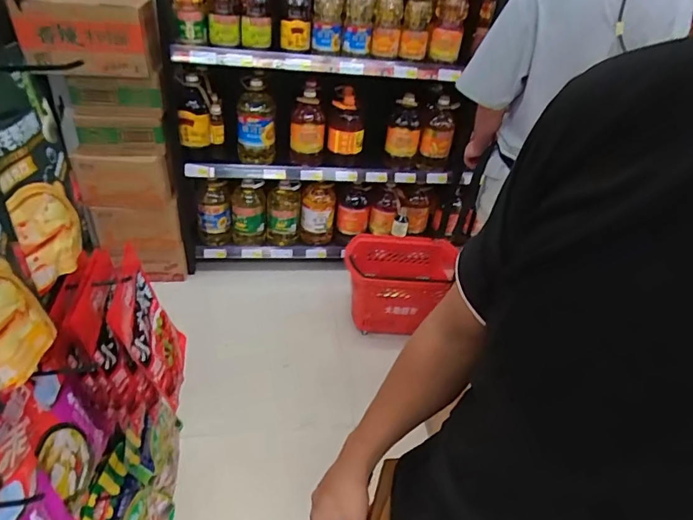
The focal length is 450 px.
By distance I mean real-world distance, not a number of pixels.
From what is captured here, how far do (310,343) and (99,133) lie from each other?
3.701 ft

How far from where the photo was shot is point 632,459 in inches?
8.47

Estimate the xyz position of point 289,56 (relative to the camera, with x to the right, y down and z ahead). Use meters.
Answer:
(-0.199, -0.710, 1.589)

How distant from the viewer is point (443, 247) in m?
1.850

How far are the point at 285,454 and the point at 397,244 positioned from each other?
897 millimetres

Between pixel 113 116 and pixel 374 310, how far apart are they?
115.4 cm

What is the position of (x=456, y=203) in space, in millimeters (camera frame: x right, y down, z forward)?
(488, -249, 2008)

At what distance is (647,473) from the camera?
20.8 cm

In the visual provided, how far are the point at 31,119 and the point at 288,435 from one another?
1.227m

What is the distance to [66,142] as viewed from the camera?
156.8 centimetres

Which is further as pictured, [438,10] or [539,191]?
[438,10]

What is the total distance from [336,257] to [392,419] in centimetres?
167.0

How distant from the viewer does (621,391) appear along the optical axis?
21.9 centimetres

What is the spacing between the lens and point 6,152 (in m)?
0.483

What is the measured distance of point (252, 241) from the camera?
2065mm

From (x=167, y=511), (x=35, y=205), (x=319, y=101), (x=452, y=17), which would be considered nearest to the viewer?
(x=35, y=205)

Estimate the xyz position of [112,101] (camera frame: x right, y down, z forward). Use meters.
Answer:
(-0.790, -0.538, 1.538)

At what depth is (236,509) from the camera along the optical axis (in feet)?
4.350

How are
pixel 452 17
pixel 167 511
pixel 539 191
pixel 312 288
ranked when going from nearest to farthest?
pixel 539 191, pixel 167 511, pixel 452 17, pixel 312 288

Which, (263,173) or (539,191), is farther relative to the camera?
(263,173)

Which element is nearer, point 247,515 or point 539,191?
point 539,191

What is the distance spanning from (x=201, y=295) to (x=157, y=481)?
4.179 feet

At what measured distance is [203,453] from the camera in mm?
1386
